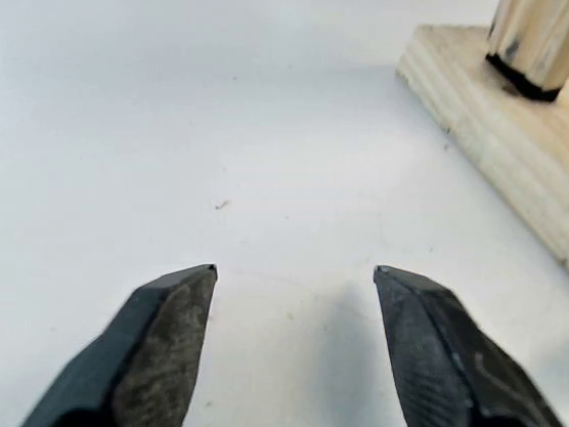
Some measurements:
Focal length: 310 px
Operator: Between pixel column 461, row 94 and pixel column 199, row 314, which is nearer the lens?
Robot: Pixel column 199, row 314
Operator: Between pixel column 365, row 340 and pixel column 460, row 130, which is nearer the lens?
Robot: Pixel column 365, row 340
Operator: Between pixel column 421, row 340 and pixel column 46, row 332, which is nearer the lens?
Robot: Pixel column 421, row 340
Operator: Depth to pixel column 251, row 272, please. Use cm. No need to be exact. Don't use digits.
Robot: Eleven centimetres
